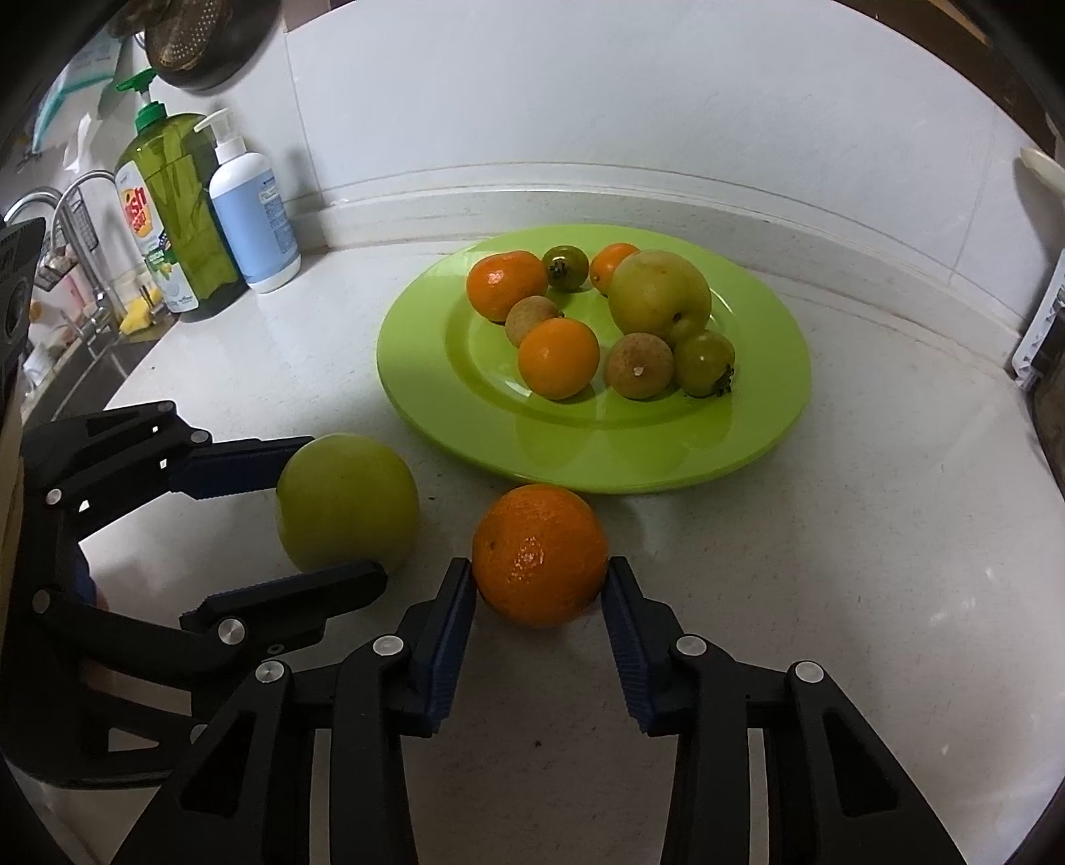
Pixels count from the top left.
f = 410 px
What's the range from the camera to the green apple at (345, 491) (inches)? 4.2 inches.
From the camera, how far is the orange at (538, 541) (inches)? 4.1 inches.
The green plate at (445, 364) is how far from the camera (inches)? 7.4 inches.
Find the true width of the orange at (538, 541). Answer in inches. 1.5 inches.
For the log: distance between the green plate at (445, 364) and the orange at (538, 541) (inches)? 4.5 inches.
